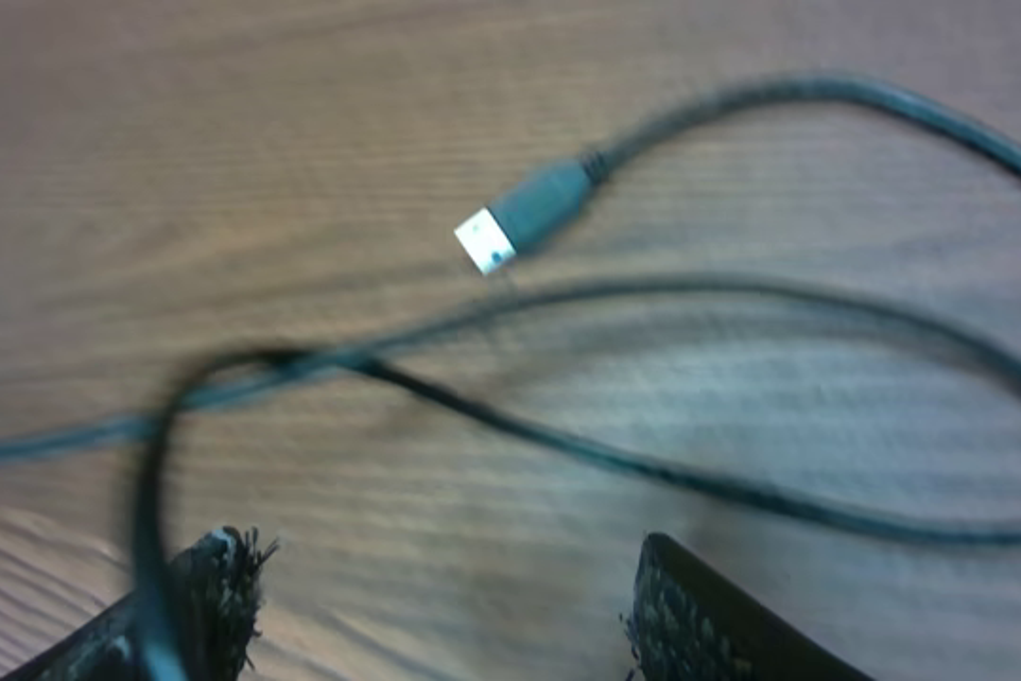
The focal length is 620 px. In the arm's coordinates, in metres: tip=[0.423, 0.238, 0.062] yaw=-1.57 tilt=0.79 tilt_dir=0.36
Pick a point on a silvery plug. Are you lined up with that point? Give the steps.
Silvery plug: pixel (513, 216)
Where the gripper would land, going straight down: (545, 549)
Error right in the image ≈ -0.006 m
Error up in the image ≈ 0.096 m
Image right, in the arm's axes = (cos(yaw), sin(yaw)) = (cos(-1.57), sin(-1.57)) = (0.001, -1.000)
Image up, in the arm's axes = (-sin(yaw), cos(yaw)) = (1.000, 0.001)
Move = error right · image right + error up · image up = -0.006 · (0.001, -1.000) + 0.096 · (1.000, 0.001) = (0.096, 0.006) m
Goal = tip + move = (0.423, 0.238) + (0.096, 0.006) = (0.519, 0.244) m
Distance to move = √(0.096² + 0.006²) = 0.096 m
Lined up (within 0.02 m)? 0.096 ≥ 0.02, so no
